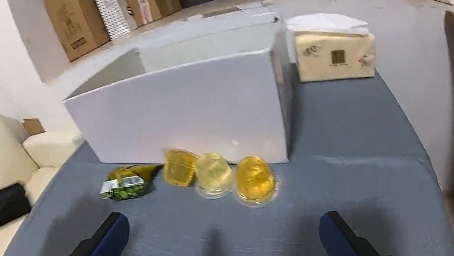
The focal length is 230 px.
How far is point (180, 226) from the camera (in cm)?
21.0
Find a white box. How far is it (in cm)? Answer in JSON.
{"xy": [216, 92], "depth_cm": 19.4}
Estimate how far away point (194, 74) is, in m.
0.186
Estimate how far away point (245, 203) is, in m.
0.212
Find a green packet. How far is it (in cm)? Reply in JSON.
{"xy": [125, 182], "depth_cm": 24.8}
